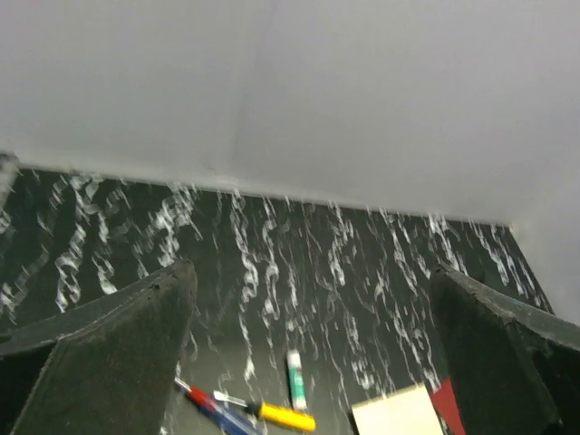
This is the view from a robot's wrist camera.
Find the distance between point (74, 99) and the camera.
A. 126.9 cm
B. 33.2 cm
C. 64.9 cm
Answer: C. 64.9 cm
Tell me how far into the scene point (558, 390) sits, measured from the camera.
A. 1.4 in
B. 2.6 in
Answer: B. 2.6 in
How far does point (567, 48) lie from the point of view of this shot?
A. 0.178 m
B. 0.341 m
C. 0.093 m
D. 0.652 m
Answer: D. 0.652 m
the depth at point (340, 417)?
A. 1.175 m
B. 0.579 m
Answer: B. 0.579 m
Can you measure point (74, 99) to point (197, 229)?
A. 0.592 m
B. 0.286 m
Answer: B. 0.286 m
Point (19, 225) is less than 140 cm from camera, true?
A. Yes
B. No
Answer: A. Yes
